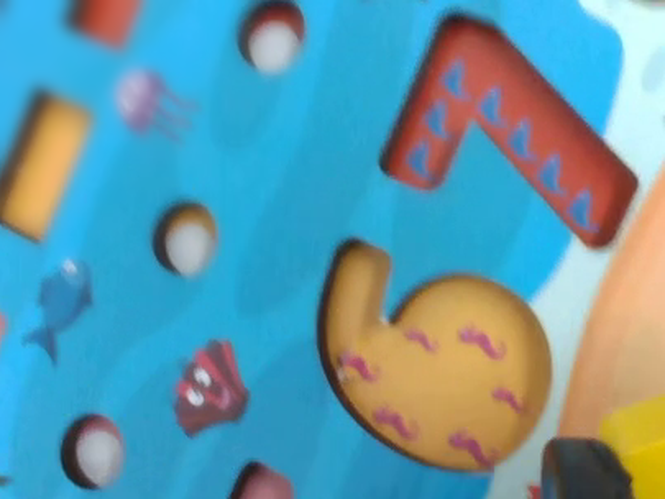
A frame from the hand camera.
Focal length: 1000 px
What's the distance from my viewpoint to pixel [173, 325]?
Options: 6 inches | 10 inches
6 inches

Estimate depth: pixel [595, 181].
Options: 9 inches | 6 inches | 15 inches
6 inches

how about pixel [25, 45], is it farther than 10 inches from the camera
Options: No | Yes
No

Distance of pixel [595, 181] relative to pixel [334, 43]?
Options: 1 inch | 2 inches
2 inches

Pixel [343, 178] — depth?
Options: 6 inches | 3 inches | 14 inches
6 inches

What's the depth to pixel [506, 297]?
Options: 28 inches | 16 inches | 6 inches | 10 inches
6 inches

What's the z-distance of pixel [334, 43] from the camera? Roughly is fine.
6 inches

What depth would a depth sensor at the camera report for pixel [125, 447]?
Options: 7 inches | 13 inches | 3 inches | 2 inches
7 inches

